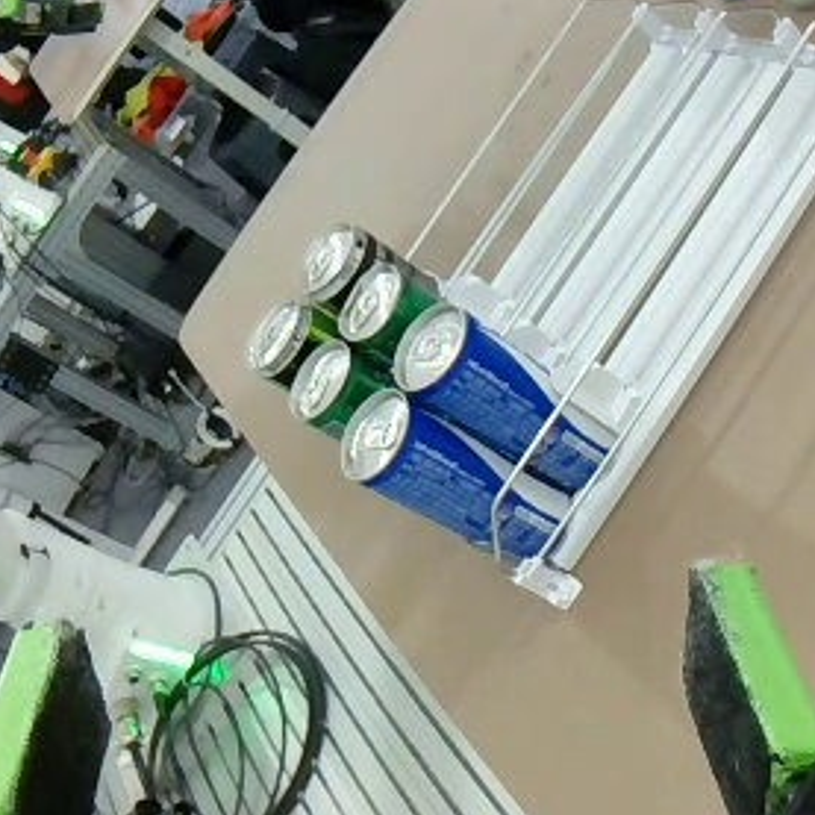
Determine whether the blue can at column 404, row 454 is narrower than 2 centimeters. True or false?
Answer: false
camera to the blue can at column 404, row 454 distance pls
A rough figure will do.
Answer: 53 centimeters.
